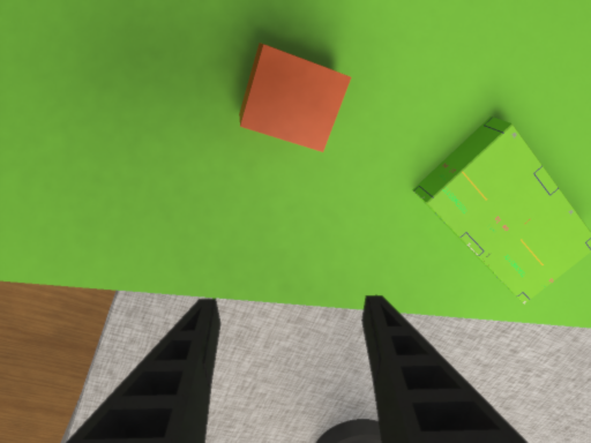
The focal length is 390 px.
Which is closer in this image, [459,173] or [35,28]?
[35,28]

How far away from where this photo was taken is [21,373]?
1056mm

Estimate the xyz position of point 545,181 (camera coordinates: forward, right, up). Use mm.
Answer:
(287, 182, 29)

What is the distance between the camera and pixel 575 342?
41.1cm

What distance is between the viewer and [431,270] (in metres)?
0.341

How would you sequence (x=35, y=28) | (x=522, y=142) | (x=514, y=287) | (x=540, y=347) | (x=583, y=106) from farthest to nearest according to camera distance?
1. (x=540, y=347)
2. (x=514, y=287)
3. (x=583, y=106)
4. (x=522, y=142)
5. (x=35, y=28)

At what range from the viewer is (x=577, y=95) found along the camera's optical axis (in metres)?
0.289

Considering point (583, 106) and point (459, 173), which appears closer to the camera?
point (459, 173)

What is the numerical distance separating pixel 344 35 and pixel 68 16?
0.531 ft

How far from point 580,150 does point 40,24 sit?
15.09 inches

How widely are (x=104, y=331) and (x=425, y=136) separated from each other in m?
0.295

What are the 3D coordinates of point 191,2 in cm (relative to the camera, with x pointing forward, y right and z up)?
(22.9, -6.1, 12.7)

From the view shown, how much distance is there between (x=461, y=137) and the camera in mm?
291

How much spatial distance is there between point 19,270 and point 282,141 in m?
0.213

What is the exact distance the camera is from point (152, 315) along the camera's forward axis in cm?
32.0

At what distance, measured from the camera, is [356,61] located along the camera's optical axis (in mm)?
257

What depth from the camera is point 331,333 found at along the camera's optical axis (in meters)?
0.357
